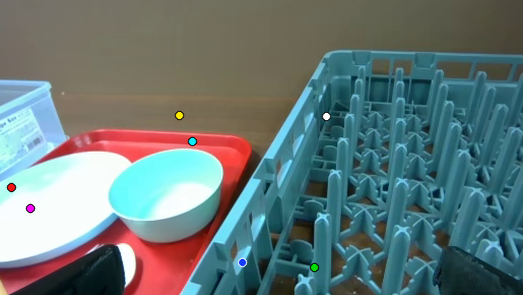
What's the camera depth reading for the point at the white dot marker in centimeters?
roughly 50 centimetres
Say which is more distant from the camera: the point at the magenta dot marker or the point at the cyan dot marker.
the point at the cyan dot marker
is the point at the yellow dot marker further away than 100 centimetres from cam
no
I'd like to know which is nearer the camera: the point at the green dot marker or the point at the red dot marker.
the point at the green dot marker
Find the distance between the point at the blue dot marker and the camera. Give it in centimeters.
roughly 24 centimetres
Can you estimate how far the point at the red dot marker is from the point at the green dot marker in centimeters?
roughly 40 centimetres
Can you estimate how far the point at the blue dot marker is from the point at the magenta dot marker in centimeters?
roughly 32 centimetres
